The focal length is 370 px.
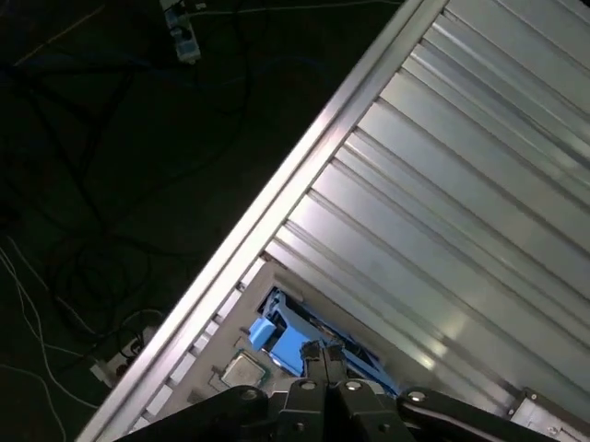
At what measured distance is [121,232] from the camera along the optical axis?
118.4cm

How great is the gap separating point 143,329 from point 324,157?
1043 mm

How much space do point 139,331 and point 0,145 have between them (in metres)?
0.760

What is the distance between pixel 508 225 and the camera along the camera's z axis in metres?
0.376

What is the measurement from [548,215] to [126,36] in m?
1.296

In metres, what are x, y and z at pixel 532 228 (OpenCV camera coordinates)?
(0.247, 0.003, 0.376)

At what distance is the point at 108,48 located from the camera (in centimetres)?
117.8

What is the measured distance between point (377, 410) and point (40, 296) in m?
1.389

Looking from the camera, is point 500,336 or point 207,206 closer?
point 500,336

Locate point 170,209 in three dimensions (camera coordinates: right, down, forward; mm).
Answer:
(-409, -52, 1191)

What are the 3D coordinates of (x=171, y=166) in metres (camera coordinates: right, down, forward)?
(-0.407, -0.195, 1.193)

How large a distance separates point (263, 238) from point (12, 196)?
120.6 centimetres

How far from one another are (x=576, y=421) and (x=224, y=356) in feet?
1.030

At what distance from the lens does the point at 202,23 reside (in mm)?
1212

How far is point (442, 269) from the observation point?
0.372 meters

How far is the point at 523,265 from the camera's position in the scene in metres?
0.375

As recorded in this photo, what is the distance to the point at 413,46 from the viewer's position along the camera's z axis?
37.9 centimetres

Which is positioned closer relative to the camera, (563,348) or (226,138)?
(563,348)

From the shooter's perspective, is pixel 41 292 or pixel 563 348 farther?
pixel 41 292

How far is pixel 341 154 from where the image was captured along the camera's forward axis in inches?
14.68

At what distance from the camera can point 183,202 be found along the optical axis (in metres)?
1.193
